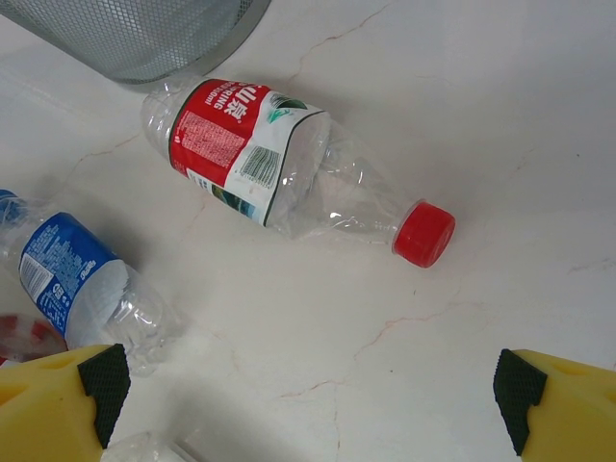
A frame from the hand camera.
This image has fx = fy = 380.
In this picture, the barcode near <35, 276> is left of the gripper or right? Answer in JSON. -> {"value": "left"}
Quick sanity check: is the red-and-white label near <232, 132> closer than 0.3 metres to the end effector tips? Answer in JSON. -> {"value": true}
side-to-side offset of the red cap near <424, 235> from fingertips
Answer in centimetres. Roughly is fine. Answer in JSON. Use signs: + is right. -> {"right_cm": 6}
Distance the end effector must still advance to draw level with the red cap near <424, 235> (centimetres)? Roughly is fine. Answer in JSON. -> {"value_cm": 9}
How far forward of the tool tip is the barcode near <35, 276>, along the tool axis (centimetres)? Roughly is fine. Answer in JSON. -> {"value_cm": 17}
